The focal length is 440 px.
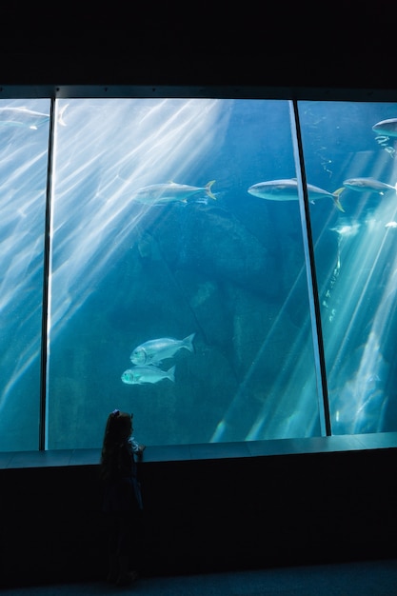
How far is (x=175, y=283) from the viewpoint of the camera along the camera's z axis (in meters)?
17.2

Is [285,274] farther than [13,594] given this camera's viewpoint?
Yes

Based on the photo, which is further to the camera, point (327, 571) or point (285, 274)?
point (285, 274)

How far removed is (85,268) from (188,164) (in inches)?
234

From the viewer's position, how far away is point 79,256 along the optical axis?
17.9 metres

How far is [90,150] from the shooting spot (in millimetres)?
18031

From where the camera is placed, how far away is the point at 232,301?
1453 centimetres

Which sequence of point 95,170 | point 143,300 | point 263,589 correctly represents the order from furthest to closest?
point 95,170 → point 143,300 → point 263,589

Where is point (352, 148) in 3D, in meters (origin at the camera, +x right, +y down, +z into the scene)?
(6.32, -6.15, 18.08)

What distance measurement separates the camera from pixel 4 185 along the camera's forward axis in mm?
16188

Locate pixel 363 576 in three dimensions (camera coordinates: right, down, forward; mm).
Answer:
(845, 1428, 2262)

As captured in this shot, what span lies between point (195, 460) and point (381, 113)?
52.1 feet

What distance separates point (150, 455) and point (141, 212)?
1533cm

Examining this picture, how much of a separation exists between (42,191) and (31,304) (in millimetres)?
4588

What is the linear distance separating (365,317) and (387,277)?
175cm

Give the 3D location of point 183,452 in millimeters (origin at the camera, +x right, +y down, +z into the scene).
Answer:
(-90, 917, 2613)

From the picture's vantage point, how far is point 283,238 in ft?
53.6

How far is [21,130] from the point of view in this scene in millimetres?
16234

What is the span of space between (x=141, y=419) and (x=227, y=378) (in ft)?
11.8

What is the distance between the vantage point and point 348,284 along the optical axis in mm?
17422

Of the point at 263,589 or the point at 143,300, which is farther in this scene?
the point at 143,300

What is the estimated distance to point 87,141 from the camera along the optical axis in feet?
58.5

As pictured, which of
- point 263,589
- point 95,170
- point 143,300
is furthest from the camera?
point 95,170
